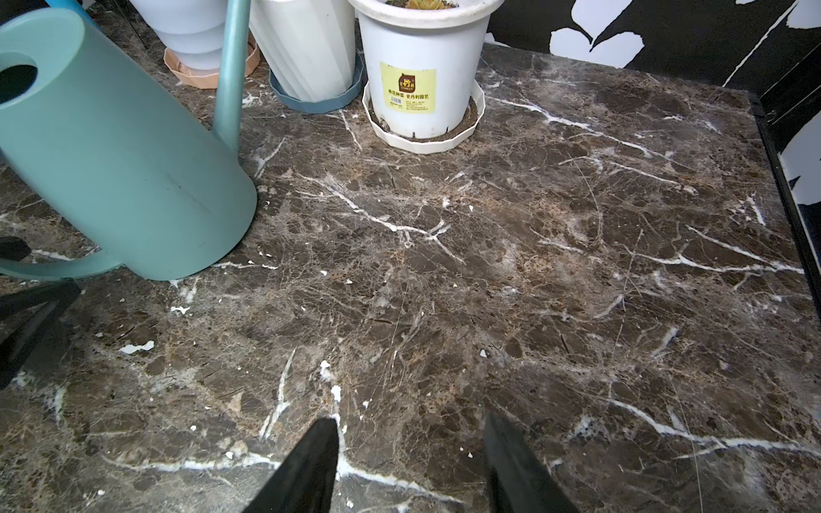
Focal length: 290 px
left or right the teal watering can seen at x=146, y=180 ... Left
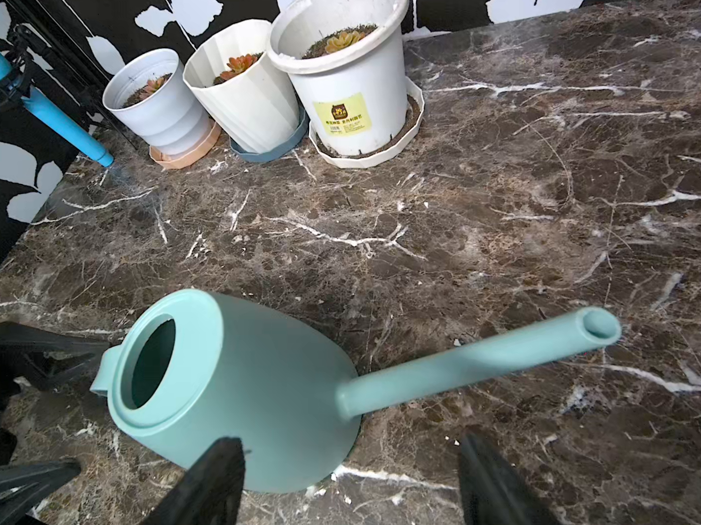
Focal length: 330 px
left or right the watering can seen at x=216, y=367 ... Left
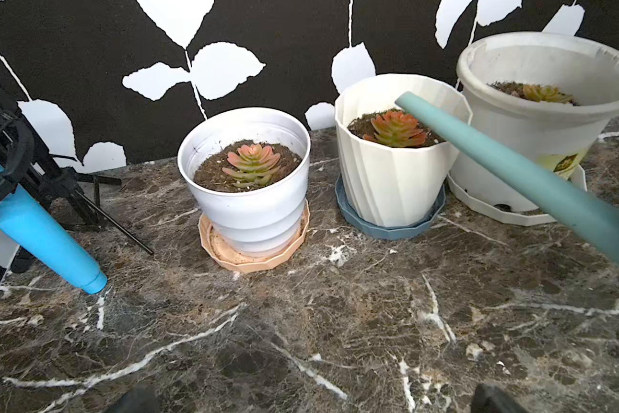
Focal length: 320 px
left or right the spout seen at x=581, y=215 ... Right
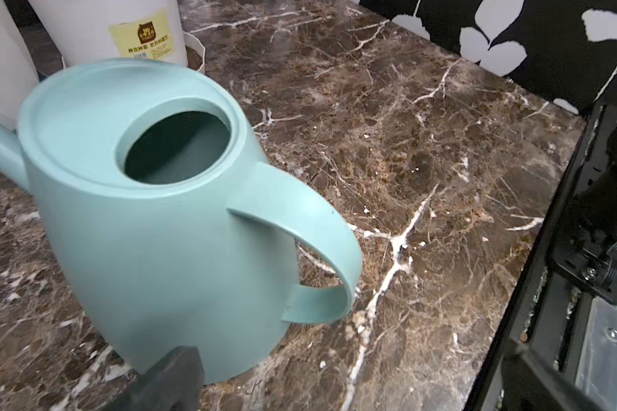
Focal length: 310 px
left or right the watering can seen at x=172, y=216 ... Left
